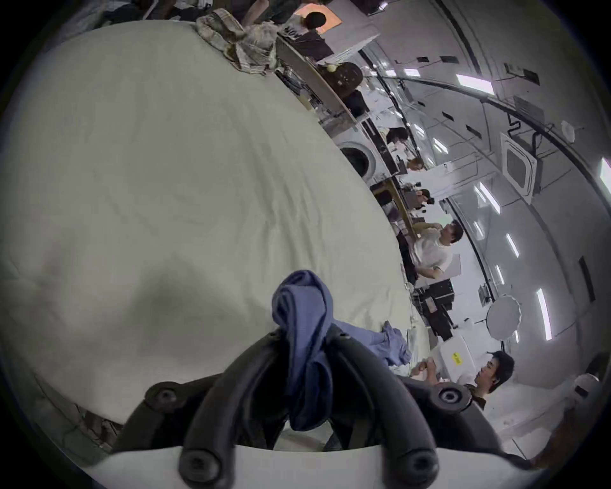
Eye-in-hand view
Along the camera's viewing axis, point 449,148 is 490.9 centimetres out.
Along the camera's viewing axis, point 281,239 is 26.7 centimetres out.
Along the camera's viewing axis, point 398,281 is 90.2 centimetres out.
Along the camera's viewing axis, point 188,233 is 15.7 centimetres out.
